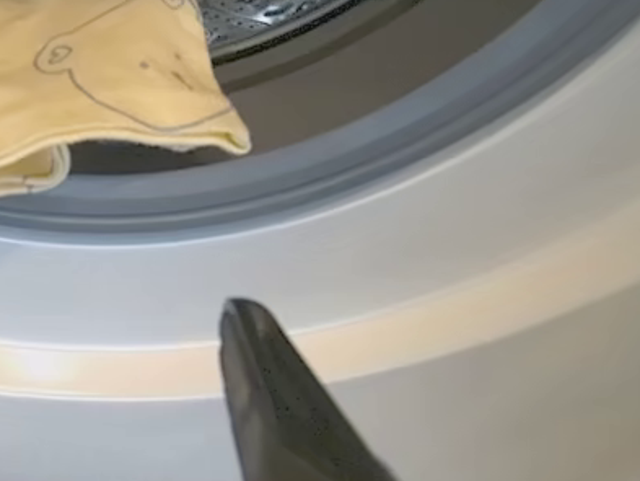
Prompt: Is the grey gasket at x=367, y=145 less than 5.3 inches from the camera?
(a) Yes
(b) No
Response: (b)

Prompt: Distance from camera: which is greater, pixel x=614, y=395 or pixel x=77, y=70?
(a) pixel x=77, y=70
(b) pixel x=614, y=395
Response: (b)

Prompt: Pick the nearer of pixel x=328, y=310 and pixel x=254, y=121.
(a) pixel x=328, y=310
(b) pixel x=254, y=121
Response: (b)

Prompt: I want the one farther from the camera, pixel x=302, y=77 or pixel x=626, y=431.
(a) pixel x=302, y=77
(b) pixel x=626, y=431
Response: (b)

Prompt: Range to pixel x=536, y=331?
(a) 20.7 inches
(b) 12.6 inches
Response: (b)

Prompt: Distance from the grey gasket at x=367, y=145 to pixel x=77, y=70?
(a) 5.4 inches
(b) 7.9 inches
(c) 2.5 inches
(d) 3.7 inches
Response: (d)

